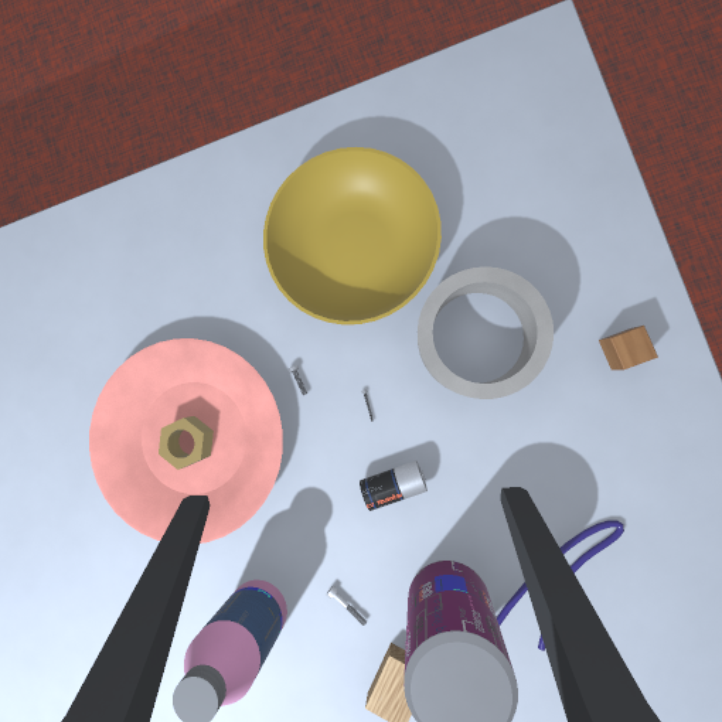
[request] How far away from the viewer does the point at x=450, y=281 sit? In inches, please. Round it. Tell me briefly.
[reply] The depth of the point at x=450, y=281 is 15 inches.
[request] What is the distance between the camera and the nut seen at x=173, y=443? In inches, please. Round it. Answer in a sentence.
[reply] The camera sees the nut seen at x=173, y=443 at a depth of 17 inches.
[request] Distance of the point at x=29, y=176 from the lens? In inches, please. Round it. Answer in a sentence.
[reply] By my estimate, the point at x=29, y=176 is 50 inches from the camera.
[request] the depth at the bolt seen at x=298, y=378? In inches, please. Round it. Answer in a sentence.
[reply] The camera is separated from the bolt seen at x=298, y=378 by 17 inches.
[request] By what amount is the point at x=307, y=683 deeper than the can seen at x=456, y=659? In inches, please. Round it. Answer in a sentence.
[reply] The offset in depth of the point at x=307, y=683 relative to the can seen at x=456, y=659 is 5 inches.
